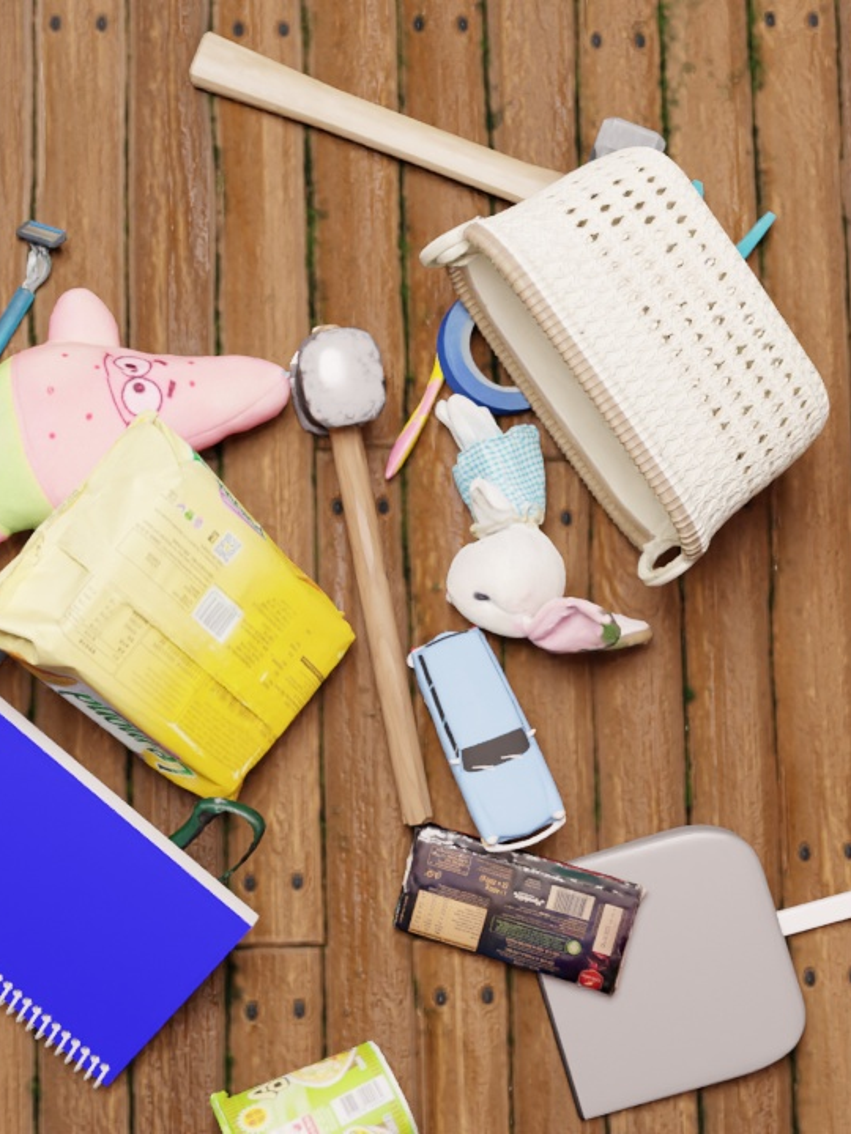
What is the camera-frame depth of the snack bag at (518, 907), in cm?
94.6
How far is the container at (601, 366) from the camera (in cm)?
87.5
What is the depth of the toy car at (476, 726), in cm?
92.9
